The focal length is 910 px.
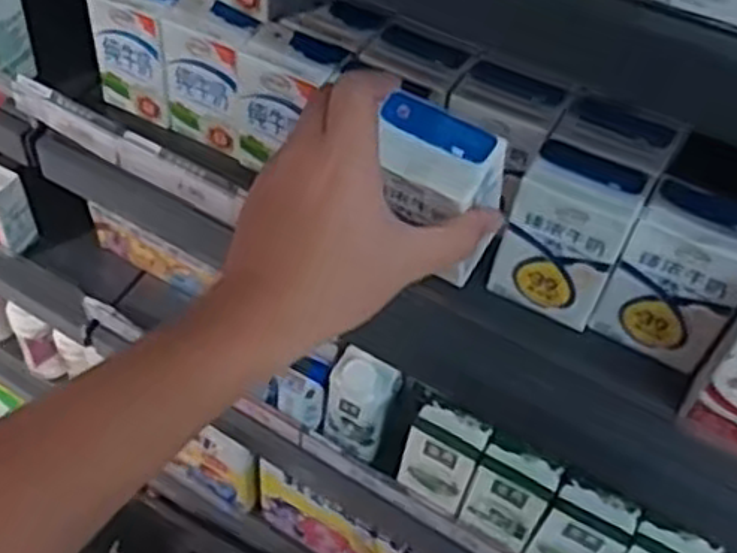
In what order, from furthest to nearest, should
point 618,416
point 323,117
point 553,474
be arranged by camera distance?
point 618,416
point 553,474
point 323,117

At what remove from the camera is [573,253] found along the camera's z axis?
55.8 cm

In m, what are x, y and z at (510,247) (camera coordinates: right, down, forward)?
(0.083, -0.019, 0.578)

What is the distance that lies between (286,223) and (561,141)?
21.8 centimetres

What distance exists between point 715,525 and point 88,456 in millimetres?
558

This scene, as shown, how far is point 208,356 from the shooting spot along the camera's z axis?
1.305 feet

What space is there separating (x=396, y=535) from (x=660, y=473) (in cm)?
27.2

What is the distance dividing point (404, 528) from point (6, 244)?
49.2cm

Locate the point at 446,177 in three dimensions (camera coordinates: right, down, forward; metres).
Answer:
(0.034, -0.048, 0.443)

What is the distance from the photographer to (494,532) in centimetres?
75.6

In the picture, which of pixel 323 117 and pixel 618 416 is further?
pixel 618 416

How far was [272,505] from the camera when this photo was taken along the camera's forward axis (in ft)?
3.46

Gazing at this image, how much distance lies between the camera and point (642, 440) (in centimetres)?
77.8

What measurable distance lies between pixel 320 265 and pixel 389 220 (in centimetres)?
3.9

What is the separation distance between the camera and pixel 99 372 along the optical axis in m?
0.40

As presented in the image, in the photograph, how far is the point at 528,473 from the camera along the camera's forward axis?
0.70 meters

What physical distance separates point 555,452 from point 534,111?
361 mm

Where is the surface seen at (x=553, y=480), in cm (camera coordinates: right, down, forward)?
(12.7, 14.5, 69.2)

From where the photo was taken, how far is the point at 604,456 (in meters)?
0.81

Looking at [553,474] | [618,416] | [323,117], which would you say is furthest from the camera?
[618,416]

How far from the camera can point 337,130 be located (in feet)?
1.38

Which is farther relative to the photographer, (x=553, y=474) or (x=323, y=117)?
(x=553, y=474)
